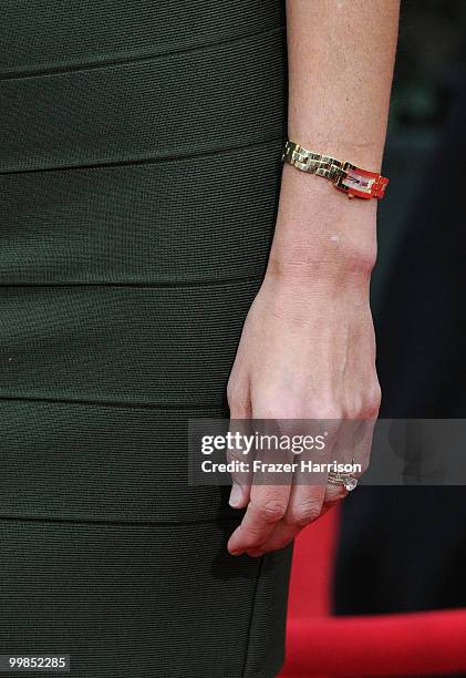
What's the distance to the gold bracelet from the camera position, in centimetres?
Relative to the camera, the gold bracelet sits at a depth of 83.6 centimetres.
